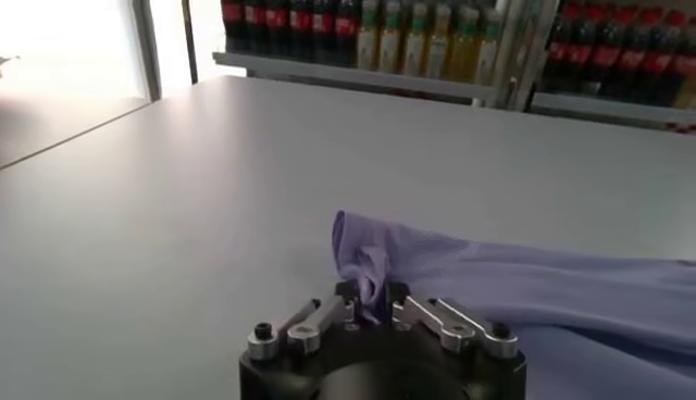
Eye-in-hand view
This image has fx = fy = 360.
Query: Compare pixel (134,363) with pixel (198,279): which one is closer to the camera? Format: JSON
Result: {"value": "pixel (134,363)"}
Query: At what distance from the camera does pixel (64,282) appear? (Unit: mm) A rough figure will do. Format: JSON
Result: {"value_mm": 212}
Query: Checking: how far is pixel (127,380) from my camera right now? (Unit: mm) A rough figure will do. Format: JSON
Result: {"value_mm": 168}
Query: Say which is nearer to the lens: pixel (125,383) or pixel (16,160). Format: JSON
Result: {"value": "pixel (125,383)"}
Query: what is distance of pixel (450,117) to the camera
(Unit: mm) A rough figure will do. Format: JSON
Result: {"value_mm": 477}
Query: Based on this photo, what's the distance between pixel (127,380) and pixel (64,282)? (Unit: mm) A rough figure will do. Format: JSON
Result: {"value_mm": 87}
